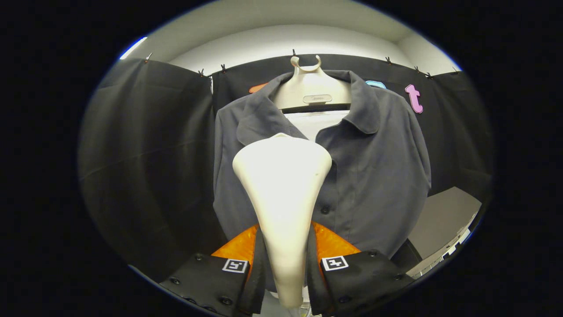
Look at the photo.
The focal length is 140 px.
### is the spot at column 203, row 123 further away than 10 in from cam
Yes.

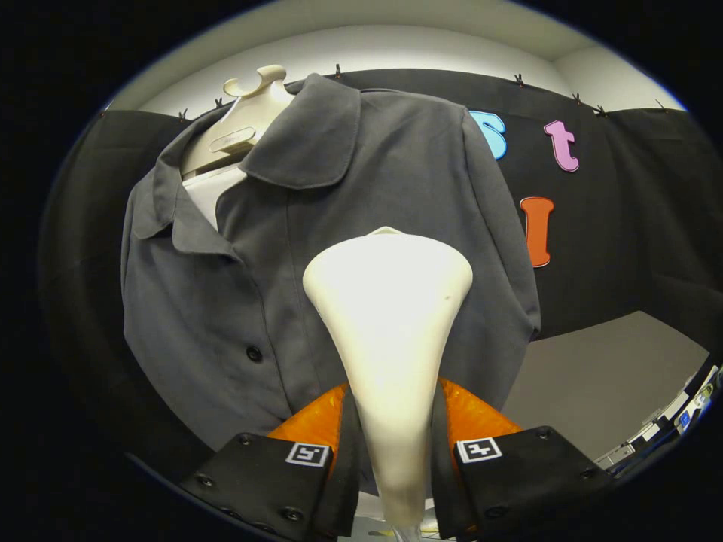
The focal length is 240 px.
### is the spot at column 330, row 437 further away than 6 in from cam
No.

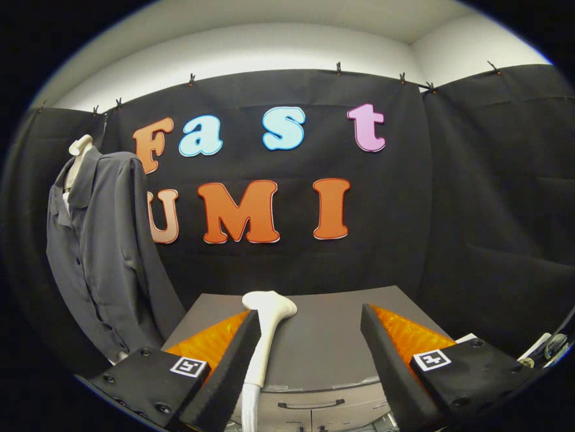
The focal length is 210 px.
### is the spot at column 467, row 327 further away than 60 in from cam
No.

